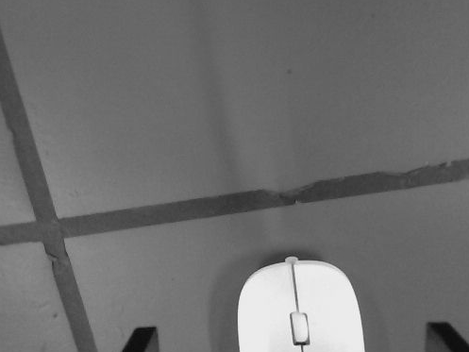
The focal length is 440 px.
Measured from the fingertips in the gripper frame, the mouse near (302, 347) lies 9 mm to the right, 23 mm down and 34 mm forward.
